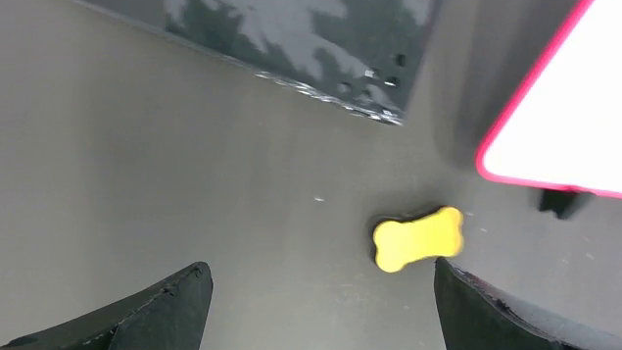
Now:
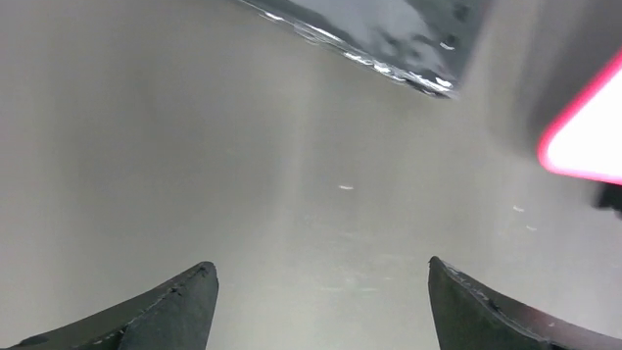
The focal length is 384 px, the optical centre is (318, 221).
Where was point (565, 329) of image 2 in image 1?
on the gripper
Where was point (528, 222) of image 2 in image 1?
[480, 224]
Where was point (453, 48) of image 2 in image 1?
[395, 85]
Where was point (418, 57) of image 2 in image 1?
[367, 94]
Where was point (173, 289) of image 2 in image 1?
on the gripper
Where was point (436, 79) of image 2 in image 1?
[383, 111]
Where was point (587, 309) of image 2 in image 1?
[546, 302]
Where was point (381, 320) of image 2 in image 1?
[357, 313]
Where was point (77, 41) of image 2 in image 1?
[105, 96]
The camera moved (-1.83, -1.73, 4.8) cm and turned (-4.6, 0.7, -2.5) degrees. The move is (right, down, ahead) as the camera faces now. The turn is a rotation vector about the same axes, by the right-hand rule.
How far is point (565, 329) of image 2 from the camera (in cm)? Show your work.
Same point in image 1: it moves with the camera, so can't triangulate
Depth by eye ≈ 9.3 cm
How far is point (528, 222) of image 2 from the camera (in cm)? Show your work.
Same point in image 1: (480, 224)
Lens distortion: small
Without the rotation = (480, 224) rotated by (4.6, -0.7, 2.5) degrees = (475, 200)
Disparity in x = 475 − 528 = -53 px
Pixels from centre = 475 − 318 = 157 px
Depth = (focal length × move right − pixels from centre × move ahead) / disparity = (384 × (-1.83) − 157 × 4.8) / (-53) = (-702.72 − 753.6) / (-53) = -1456.32 / (-53) = 27.5 cm
